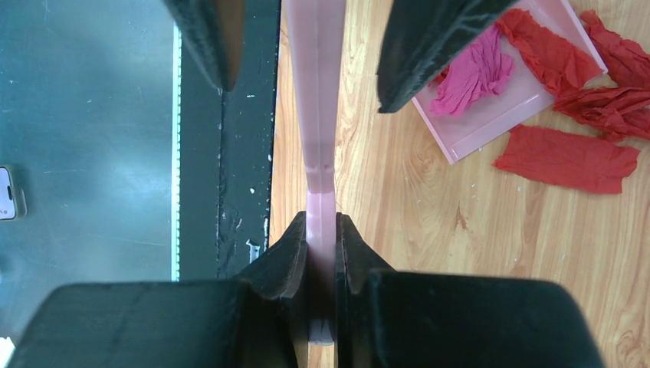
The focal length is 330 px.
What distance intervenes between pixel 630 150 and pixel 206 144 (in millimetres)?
412

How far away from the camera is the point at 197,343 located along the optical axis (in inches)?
1.22

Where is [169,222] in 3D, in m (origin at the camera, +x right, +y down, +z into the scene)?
(-0.191, 0.051, 0.412)

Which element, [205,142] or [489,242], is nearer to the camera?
[489,242]

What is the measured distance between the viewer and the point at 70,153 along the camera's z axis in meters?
0.443

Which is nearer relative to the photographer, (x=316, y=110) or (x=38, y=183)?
(x=316, y=110)

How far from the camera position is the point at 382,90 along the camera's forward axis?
3.10 inches

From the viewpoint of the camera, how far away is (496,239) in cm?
31.8

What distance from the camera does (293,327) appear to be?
7.0 cm

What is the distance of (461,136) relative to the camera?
31.5 cm

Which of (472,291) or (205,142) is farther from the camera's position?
(205,142)

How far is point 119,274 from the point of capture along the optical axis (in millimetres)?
446

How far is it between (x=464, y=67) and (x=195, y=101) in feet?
0.943

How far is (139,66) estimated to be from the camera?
398 millimetres

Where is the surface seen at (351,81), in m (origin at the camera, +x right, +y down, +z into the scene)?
(0.031, -0.103, 0.337)

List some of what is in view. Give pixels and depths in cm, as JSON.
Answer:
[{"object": "wood-grain table", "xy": [429, 230], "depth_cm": 33.4}, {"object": "pale pink brush", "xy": [316, 92], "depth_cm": 7.3}, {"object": "shallow plastic dustpan", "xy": [498, 119], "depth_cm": 30.5}]

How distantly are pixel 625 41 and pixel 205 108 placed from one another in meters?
0.400

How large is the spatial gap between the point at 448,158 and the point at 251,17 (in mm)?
254
